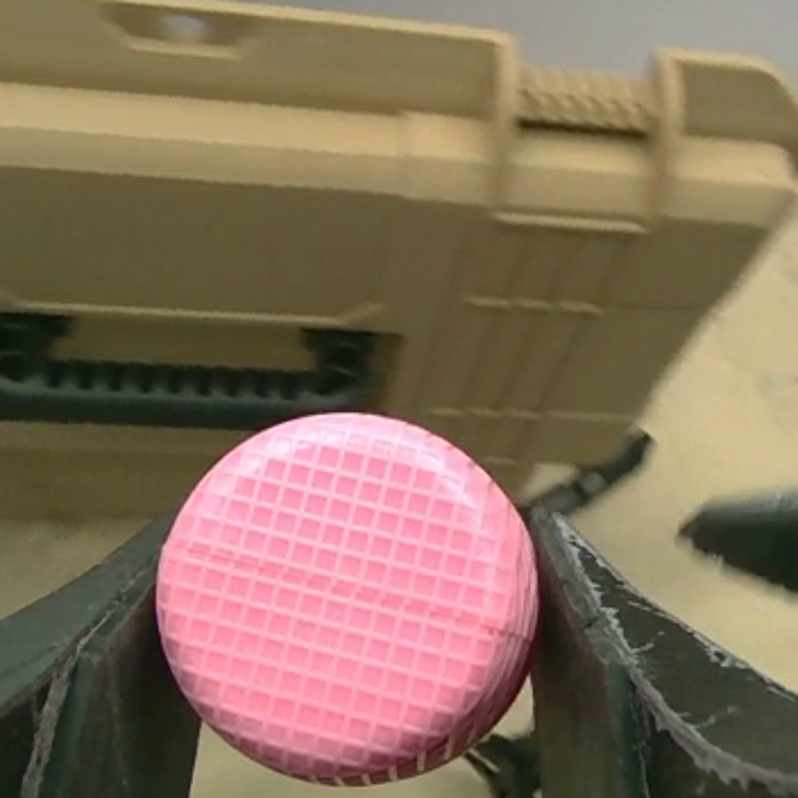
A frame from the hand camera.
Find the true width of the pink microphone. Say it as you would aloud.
Four centimetres.

